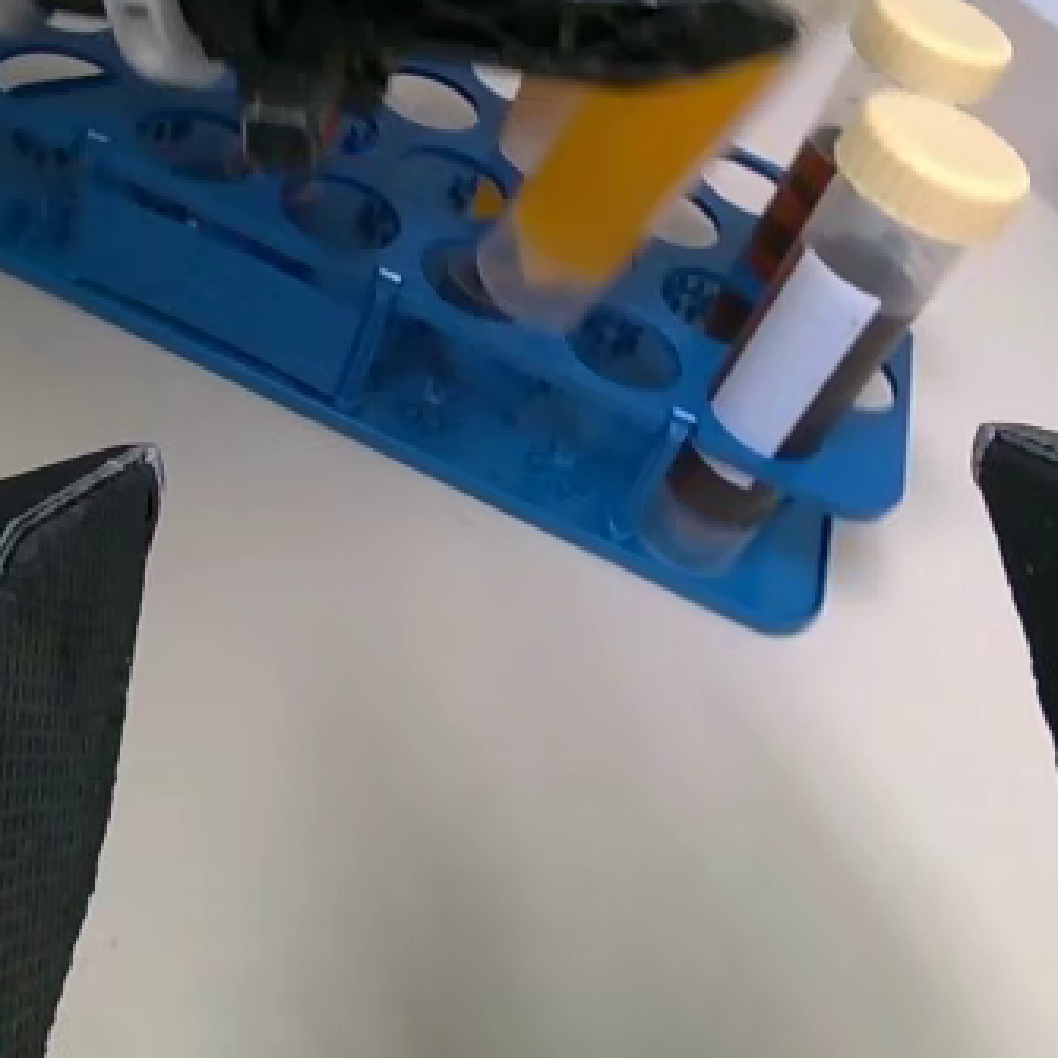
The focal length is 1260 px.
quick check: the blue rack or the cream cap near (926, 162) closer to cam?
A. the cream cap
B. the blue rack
A
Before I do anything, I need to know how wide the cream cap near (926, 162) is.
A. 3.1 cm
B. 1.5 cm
A
